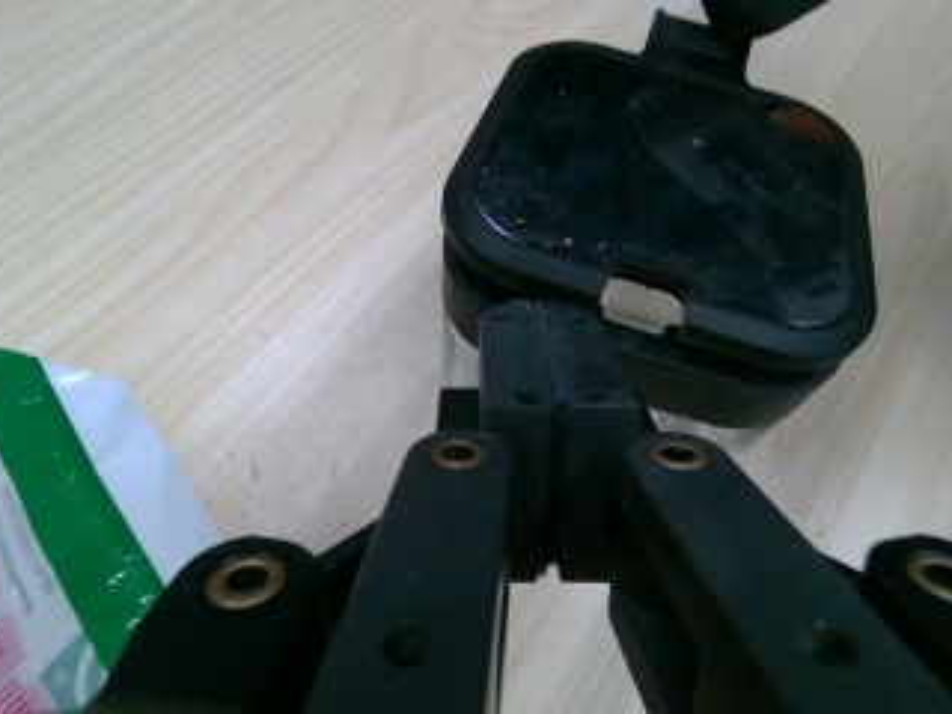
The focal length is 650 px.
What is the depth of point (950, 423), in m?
0.21
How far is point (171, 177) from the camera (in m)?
0.23
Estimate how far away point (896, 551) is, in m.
0.06
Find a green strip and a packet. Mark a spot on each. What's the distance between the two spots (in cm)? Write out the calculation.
Green strip: pixel (108, 575), depth ≈ 9.7 cm
Packet: pixel (34, 513), depth ≈ 10.3 cm
Gap in the image plane ≈ 1.8 cm
Depth gap = 10.3 − 9.7 = 0.6 cm
Distance = √(gap in the image plane² + depth gap²) = √(1.8² + 0.6²) = 1.9 cm
